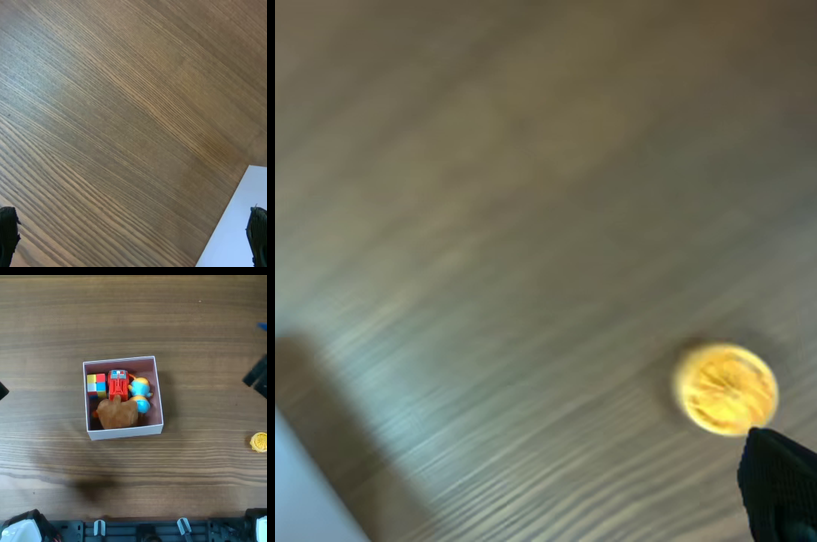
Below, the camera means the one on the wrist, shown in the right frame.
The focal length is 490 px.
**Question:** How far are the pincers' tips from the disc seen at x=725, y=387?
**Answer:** The Euclidean distance from the gripper fingertips to the disc seen at x=725, y=387 is 22.6 cm.

